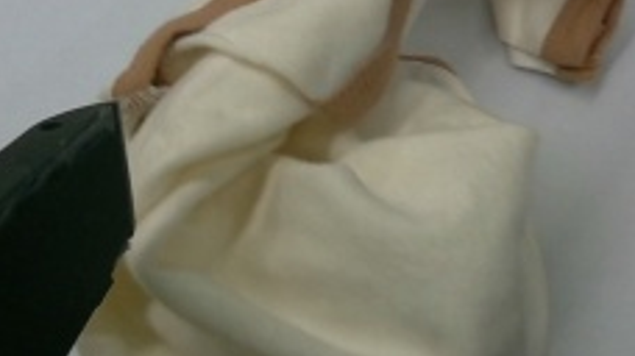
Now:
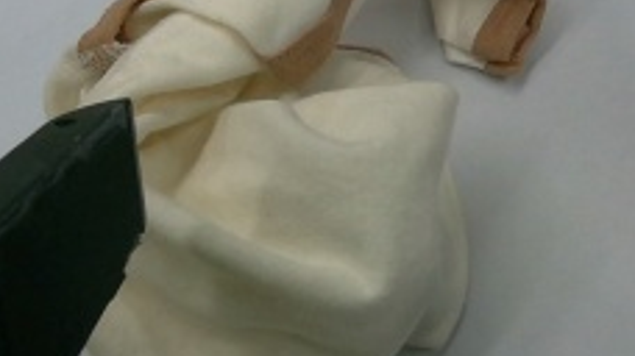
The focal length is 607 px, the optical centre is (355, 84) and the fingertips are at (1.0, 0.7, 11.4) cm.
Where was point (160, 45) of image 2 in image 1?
[200, 98]
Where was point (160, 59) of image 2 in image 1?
[201, 117]
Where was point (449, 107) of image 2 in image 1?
[529, 154]
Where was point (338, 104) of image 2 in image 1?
[403, 156]
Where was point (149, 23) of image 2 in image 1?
[186, 62]
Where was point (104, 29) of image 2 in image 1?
[138, 73]
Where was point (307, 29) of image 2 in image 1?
[362, 65]
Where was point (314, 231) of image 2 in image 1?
[385, 320]
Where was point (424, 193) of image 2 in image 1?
[507, 270]
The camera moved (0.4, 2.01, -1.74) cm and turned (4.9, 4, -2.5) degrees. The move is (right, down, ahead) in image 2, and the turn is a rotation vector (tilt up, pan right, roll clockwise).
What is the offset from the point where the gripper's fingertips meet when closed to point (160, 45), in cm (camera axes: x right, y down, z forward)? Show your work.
In image 1: (200, 98)
Lens distortion: small
Corrected for the turn = (200, 98) rotated by (-4.9, -4, 2.5) degrees = (151, 143)
Disparity in y = 143 - 45 = 98 px
Pixels from centre = 143 - 84 = 59 px
Depth = (focal length · move down - pixels from centre · move ahead) / disparity = (607 · 2.01 - 59 · (-1.74)) / 98 = (1220.07 - (-102.66)) / 98 = 1322.73 / 98 = 13.5 cm
Right of the camera = (x - centre x) · depth / focal length = (160 - 355) · 13.5 / 607 = -4.3 cm
Down from the camera = (y - centre y) · depth / focal length = (45 - 84) · 13.5 / 607 = -0.9 cm
Offset = (right, down, depth) - fingertips = (-4.3, -0.9, 13.5) - (1.0, 0.7, 11.4) = (-5.3, -1.6, 2.1) cm
Is that point where the fingertips would close? no
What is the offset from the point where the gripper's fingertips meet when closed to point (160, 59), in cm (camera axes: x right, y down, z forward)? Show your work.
In image 1: (201, 117)
Lens distortion: small
Corrected for the turn = (201, 117) rotated by (-4.9, -4, 2.5) degrees = (151, 163)
Disparity in y = 163 - 59 = 104 px
Pixels from centre = 163 - 84 = 79 px
Depth = (focal length · move down - pixels from centre · move ahead) / disparity = (607 · 2.01 - 79 · (-1.74)) / 104 = (1220.07 - (-137.46)) / 104 = 1357.53 / 104 = 13.1 cm
Right of the camera = (x - centre x) · depth / focal length = (160 - 355) · 13.1 / 607 = -4.2 cm
Down from the camera = (y - centre y) · depth / focal length = (59 - 84) · 13.1 / 607 = -0.5 cm
Offset = (right, down, depth) - fingertips = (-4.2, -0.5, 13.1) - (1.0, 0.7, 11.4) = (-5.2, -1.2, 1.7) cm
Is that point where the fingertips would close? no
